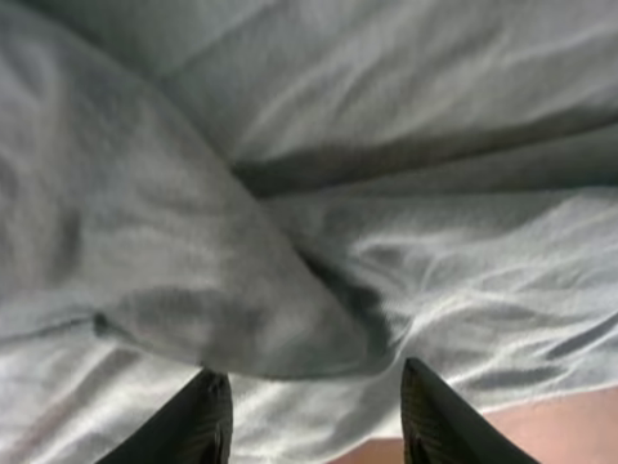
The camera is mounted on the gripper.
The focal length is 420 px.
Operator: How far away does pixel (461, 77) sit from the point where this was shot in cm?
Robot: 9.8
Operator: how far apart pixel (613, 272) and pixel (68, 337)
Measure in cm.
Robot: 16.1
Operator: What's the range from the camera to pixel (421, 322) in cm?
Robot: 12.8
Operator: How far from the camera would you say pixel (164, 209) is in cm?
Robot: 10.1
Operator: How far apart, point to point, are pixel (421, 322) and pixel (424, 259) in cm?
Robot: 2.5
